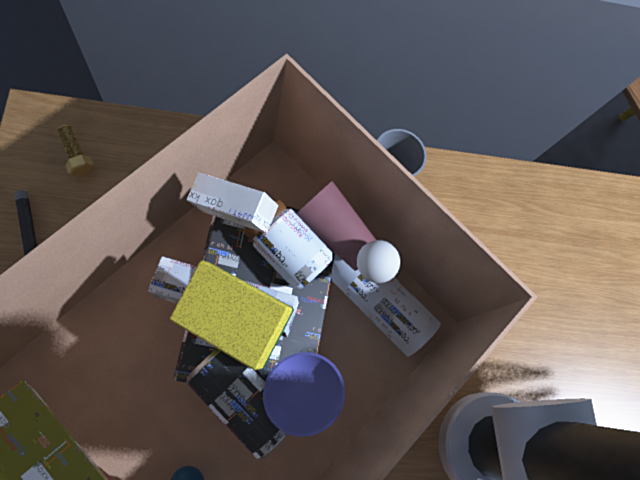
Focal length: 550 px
Is the spot at pixel (46,476) at less than 82 centimeters from the camera? (yes/no)
=> yes
Is the bowl located at (304,394) at less than 30 centimeters from the camera? (yes/no)
=> no
Is the marker located at (25,221) at less than 160 centimeters from the camera? (yes/no)
=> yes
Is the ball located at (378,261) at less than 50 centimeters from the camera? (yes/no)
=> no
Is the bolt located at (74,153) at less than 44 centimeters from the camera? (yes/no)
=> no
Is the spot at pixel (549,171) at less than 47 centimeters from the camera? (yes/no)
=> no
Distance, the bowl located at (304,394) to the bolt located at (74,153)? Give it in cm. Round it.
=> 47
